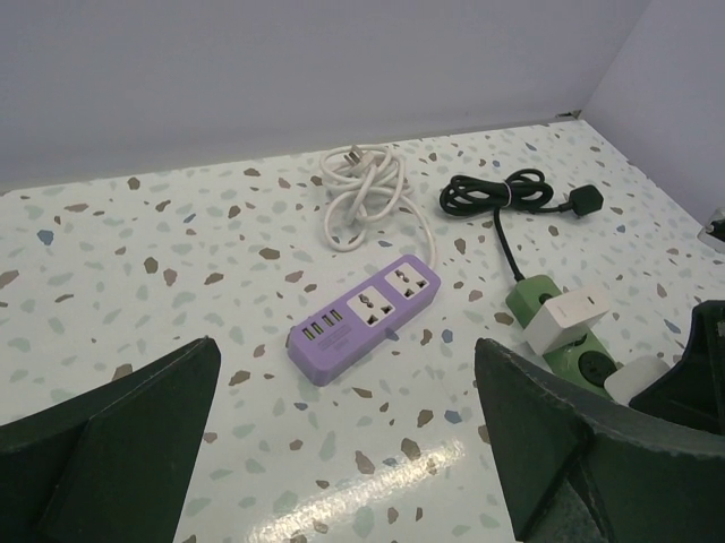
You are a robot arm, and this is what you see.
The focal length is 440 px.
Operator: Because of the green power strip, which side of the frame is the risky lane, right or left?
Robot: right
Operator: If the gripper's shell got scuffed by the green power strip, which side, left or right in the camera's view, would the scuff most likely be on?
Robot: right
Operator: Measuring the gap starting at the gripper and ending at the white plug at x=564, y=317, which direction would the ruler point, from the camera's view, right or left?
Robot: right
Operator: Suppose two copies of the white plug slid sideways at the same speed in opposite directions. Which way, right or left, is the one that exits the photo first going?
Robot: right
